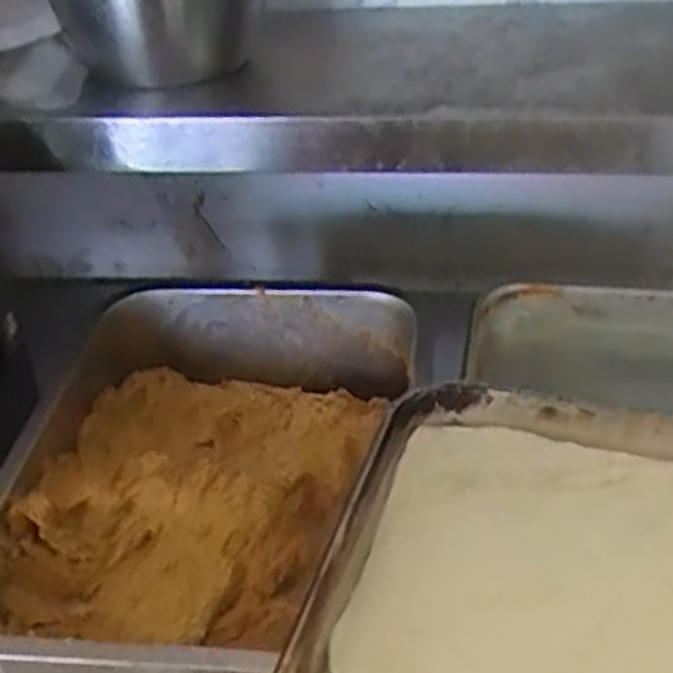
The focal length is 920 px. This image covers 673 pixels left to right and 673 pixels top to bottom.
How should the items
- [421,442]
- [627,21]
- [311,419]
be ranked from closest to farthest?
[421,442], [311,419], [627,21]

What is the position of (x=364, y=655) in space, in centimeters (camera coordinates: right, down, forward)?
(1.2, 14.1, 41.2)

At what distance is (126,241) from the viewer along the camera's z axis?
1054 millimetres

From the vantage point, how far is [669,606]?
1.415 ft

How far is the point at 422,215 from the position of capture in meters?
1.009

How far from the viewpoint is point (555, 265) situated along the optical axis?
105.4 centimetres

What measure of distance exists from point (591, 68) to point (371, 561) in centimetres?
44.6

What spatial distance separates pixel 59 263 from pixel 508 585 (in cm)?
71.8

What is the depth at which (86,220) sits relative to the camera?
95.8 centimetres

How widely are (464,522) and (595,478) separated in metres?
0.077

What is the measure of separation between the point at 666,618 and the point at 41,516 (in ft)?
1.163

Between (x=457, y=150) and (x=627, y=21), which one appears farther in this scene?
(x=627, y=21)

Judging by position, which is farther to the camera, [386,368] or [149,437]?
[386,368]

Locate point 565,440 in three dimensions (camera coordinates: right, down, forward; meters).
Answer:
(0.126, 0.058, 0.515)

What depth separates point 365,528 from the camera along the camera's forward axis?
0.456 m

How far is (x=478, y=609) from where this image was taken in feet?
1.413

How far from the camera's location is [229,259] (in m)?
1.045

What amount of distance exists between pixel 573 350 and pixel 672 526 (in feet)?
0.726

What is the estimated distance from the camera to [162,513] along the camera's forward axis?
1.908 feet

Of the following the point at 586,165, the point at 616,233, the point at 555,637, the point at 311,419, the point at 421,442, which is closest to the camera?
the point at 555,637

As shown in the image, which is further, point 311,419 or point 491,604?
point 311,419

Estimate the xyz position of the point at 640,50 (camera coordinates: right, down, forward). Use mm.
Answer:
(243, -229, 742)

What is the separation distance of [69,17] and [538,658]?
570 mm
